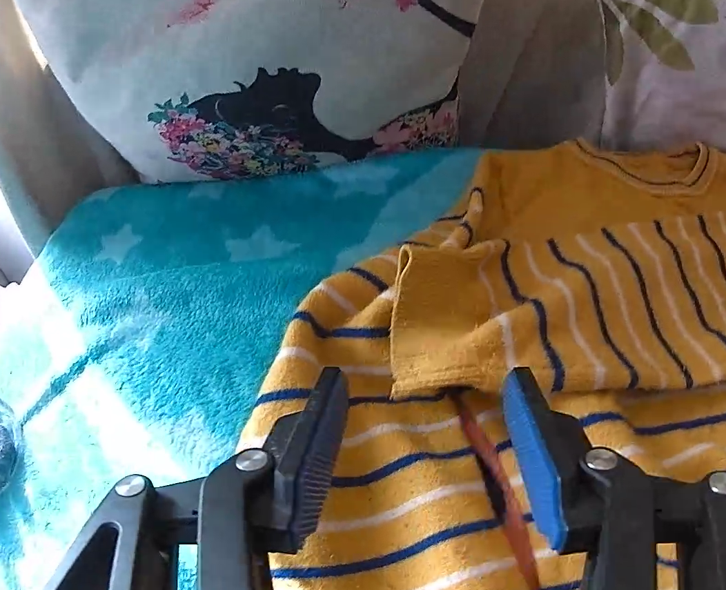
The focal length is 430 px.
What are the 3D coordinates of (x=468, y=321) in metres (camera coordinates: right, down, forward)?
(0.052, 0.013, 0.206)

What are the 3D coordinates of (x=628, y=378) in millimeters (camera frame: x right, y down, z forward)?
(124, 42, 170)

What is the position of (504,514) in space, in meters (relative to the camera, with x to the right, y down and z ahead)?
(0.062, 0.103, 0.170)

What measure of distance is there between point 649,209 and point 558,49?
164mm

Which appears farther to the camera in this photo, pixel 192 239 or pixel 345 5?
pixel 192 239

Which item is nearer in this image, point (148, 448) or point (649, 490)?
point (649, 490)

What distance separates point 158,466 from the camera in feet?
0.690

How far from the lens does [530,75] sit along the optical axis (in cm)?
33.1

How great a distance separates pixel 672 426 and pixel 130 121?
1.404ft

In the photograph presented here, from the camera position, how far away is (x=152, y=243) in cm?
33.8

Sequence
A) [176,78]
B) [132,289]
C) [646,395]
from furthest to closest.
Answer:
[132,289] > [176,78] > [646,395]

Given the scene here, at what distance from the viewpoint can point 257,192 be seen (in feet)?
1.167

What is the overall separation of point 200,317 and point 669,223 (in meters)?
0.331

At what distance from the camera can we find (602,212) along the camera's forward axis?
10.54 inches

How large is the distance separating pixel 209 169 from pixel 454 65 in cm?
22.5

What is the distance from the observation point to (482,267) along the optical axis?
224 mm

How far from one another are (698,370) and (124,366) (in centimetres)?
35.4

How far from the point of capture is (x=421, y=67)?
0.259 metres

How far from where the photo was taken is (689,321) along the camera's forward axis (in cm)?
19.3

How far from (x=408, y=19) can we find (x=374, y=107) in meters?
0.076

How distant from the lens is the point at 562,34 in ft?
0.931

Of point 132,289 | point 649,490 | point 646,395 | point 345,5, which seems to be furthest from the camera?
point 132,289

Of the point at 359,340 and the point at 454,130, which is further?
the point at 454,130
